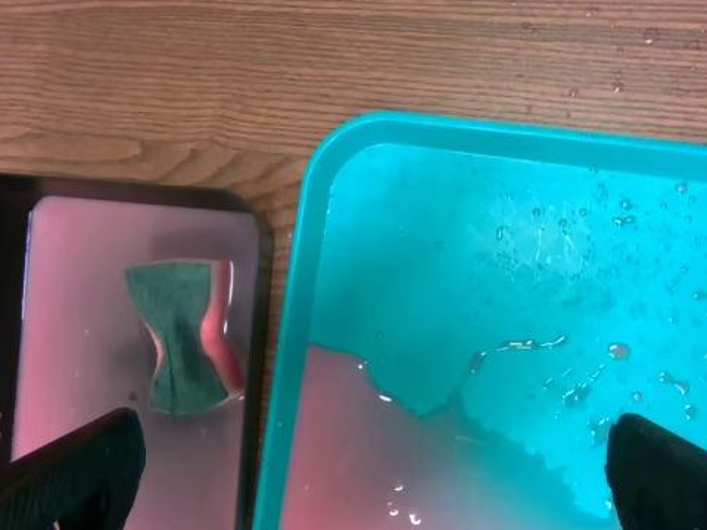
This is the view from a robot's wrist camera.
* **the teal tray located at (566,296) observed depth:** 267 mm
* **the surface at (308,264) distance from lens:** 288 mm
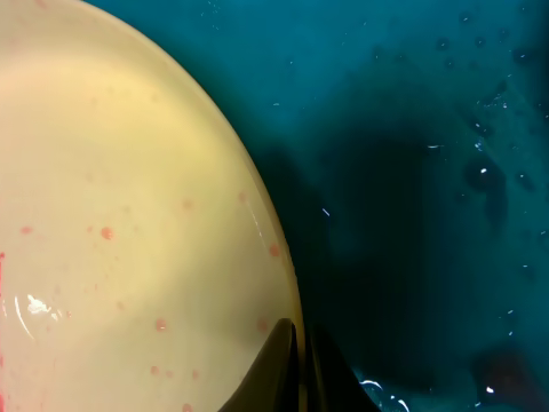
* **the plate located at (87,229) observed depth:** 121 mm
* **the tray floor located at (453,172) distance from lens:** 86 mm
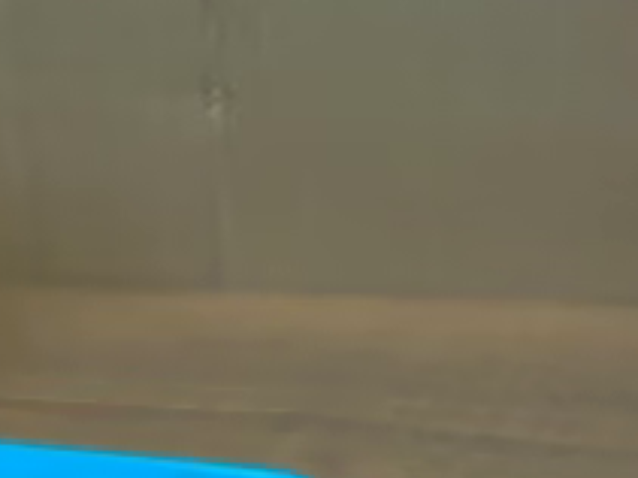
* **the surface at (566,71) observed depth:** 574 mm
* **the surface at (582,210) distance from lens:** 599 mm
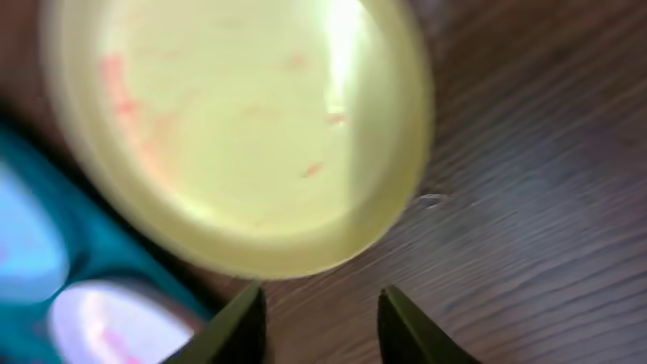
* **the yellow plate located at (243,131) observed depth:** 171 mm
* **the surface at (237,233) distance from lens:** 205 mm
